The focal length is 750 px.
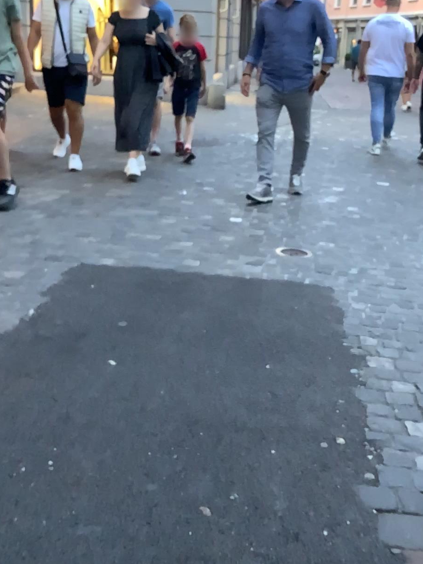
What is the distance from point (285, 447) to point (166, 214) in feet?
9.29

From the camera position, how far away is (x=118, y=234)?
14.3 ft

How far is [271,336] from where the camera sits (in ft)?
9.97

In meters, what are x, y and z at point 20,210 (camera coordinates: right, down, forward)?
(-1.22, -0.46, 4.82)

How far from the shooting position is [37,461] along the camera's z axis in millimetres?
2100

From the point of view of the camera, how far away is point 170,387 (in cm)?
256

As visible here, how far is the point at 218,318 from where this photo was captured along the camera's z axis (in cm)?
319

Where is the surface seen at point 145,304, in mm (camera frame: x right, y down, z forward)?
(-286, 97, 3303)

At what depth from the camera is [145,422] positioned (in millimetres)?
2323

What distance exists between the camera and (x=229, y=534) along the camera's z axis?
1845 mm

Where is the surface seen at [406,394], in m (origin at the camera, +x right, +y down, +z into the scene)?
(0.68, 0.39, 2.61)

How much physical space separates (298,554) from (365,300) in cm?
187

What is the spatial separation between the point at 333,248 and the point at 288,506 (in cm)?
249

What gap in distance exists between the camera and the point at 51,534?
1808mm

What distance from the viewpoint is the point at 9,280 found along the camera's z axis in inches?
140
